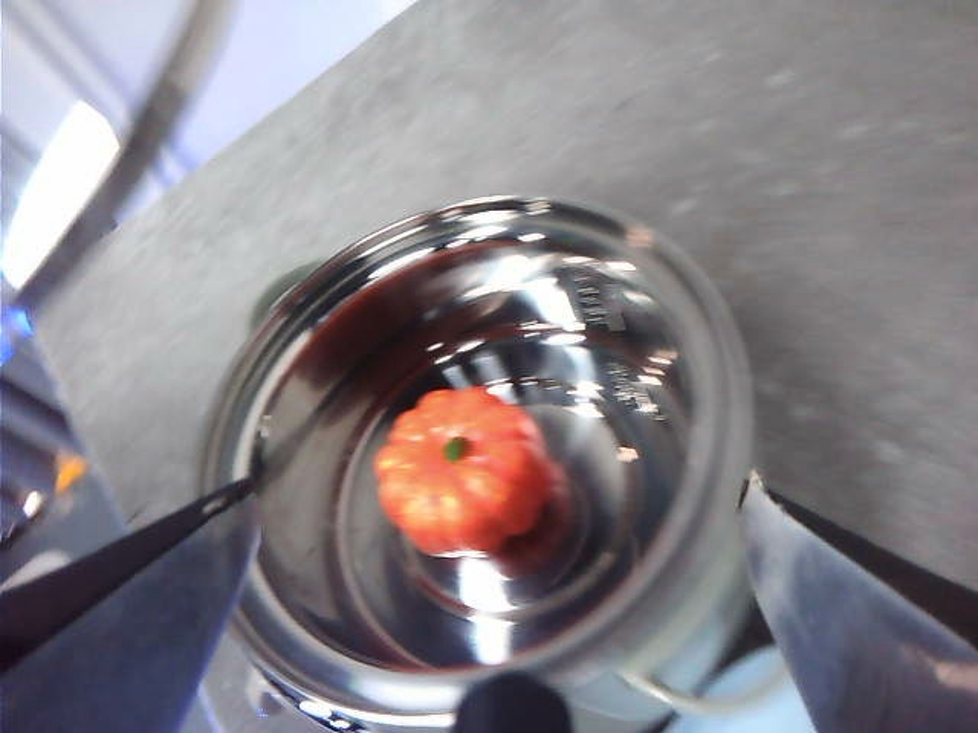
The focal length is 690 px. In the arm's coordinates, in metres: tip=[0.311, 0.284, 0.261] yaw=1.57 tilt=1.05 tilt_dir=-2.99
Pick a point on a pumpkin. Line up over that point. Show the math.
Pumpkin: at (457, 468)
Going straight down, the gripper lands at: (626, 732)
Error right in the image ≈ -0.053 m
Error up in the image ≈ 0.087 m
Image right, in the arm's axes = (cos(yaw), sin(yaw)) = (cos(1.57), sin(1.57)) = (0.001, 1.000)
Image up, in the arm's axes = (-sin(yaw), cos(yaw)) = (-1.000, 0.001)
Move = error right * image right + error up * image up = -0.053 * (0.001, 1.000) + 0.087 * (-1.000, 0.001) = (-0.087, -0.053) m
Target = tip + move = (0.311, 0.284) + (-0.087, -0.053) = (0.224, 0.231) m
Length of the move = sqrt((-0.087)^2 + (-0.053)^2) = 0.102 m
Lined up before the move (within 0.02 m)? 0.102 >= 0.02, so no
